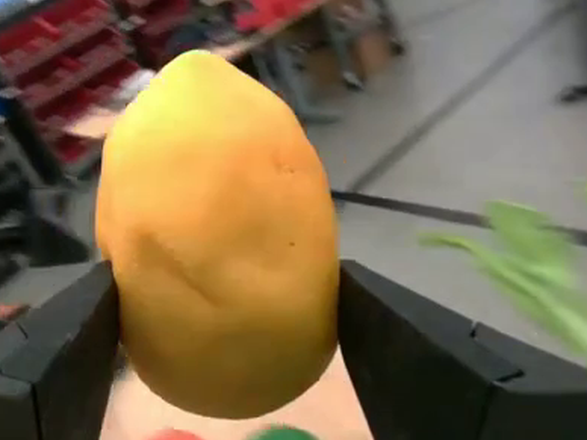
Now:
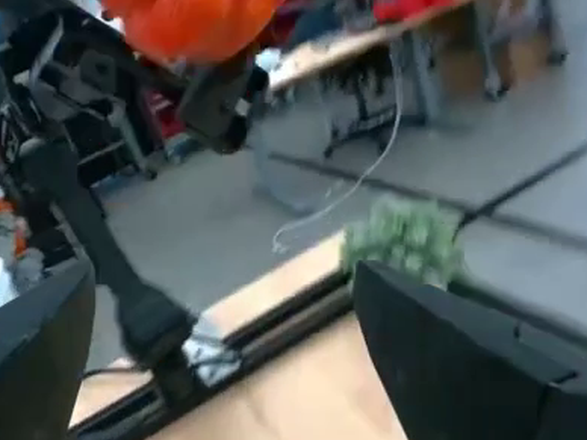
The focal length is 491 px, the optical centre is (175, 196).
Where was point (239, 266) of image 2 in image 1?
hidden
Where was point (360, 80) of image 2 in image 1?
hidden
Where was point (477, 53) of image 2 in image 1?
[333, 52]
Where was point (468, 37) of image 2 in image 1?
[324, 38]
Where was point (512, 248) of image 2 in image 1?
[376, 224]
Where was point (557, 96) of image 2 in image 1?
[403, 82]
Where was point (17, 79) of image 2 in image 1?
moved
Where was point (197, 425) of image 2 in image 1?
out of view
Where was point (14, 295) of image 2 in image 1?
out of view
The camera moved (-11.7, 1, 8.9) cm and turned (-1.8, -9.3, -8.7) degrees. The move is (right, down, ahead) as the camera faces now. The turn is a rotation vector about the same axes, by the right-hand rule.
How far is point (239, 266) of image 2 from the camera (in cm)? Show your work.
Same point in image 1: hidden, so can't triangulate
Depth by eye: about 252.4 cm
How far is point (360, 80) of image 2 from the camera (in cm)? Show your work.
Same point in image 1: hidden, so can't triangulate
Depth by eye: about 324.2 cm
